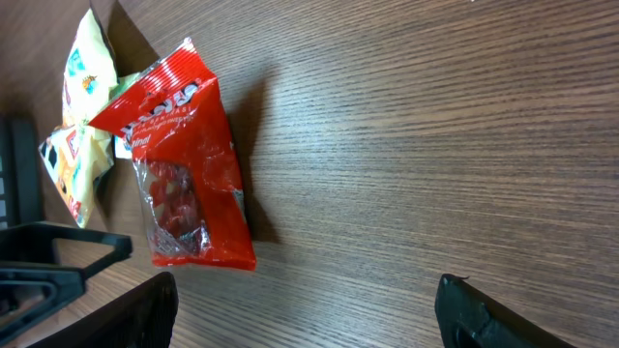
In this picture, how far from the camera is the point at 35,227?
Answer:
25.5 centimetres
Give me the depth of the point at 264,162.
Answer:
22.2 centimetres
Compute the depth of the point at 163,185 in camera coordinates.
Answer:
20.7 centimetres
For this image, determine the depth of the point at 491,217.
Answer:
14.3 centimetres
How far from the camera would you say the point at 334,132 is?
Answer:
18.8 centimetres
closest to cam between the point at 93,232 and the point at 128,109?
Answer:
the point at 128,109
